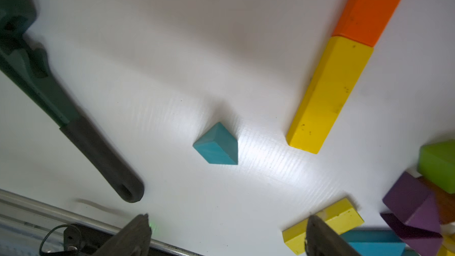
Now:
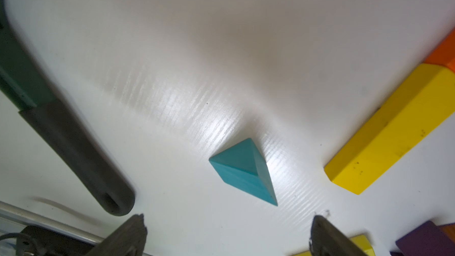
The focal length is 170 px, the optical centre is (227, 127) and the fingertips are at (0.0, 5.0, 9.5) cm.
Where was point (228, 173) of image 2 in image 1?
[209, 155]
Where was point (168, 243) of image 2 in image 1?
[177, 230]
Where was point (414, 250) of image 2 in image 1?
[399, 204]
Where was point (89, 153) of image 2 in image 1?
[106, 153]
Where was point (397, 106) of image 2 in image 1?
[319, 73]
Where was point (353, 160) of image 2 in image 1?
[299, 124]
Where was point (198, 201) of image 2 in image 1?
[192, 184]
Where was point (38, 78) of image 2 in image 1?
[70, 104]
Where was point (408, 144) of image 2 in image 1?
[339, 101]
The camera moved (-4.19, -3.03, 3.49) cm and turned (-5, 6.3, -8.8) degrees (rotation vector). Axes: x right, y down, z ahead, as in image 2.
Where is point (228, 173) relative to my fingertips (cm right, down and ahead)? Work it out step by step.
Same point in image 1: (209, 155)
Lens distortion: small
With the camera's turn undone = (209, 155) rotated by (5, -6.3, 8.8) degrees = (187, 136)
Parallax in x = 187 - 228 = -41 px
Pixels from centre = 187 - 227 = -40 px
Depth = (focal length · move right - pixels from centre · move ahead) / parallax = (170 · (-4.19) - (-40) · 3.49) / (-41) = (-712.3 - (-139.6)) / (-41) = -572.7 / (-41) = 14.0 cm
Right of the camera ≈ 0.0 cm
Down from the camera ≈ 3.5 cm
From the fingertips = (right, down, depth) - fingertips = (0.0, 3.5, 14.0) - (0.0, 5.0, 9.5) = (0.0, -1.5, 4.5) cm
If I closed now, would that point be between the fingertips? no
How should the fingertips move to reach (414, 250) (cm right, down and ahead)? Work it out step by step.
Same point in image 1: (399, 204)
Lens distortion: small
With the camera's turn undone = (399, 204) rotated by (5, -6.3, 8.8) degrees = (349, 201)
Parallax in x = 349 - 414 = -65 px
Pixels from centre = 349 - 227 = 122 px
Depth = (focal length · move right - pixels from centre · move ahead) / parallax = (170 · (-4.19) - 122 · 3.49) / (-65) = (-712.3 - 425.78) / (-65) = -1138.08 / (-65) = 17.5 cm
Right of the camera ≈ 19.2 cm
Down from the camera ≈ 11.8 cm
From the fingertips = (right, down, depth) - fingertips = (19.2, 11.8, 17.5) - (0.0, 5.0, 9.5) = (19.2, 6.8, 8.0) cm
If I closed now, would that point be between the fingertips? no
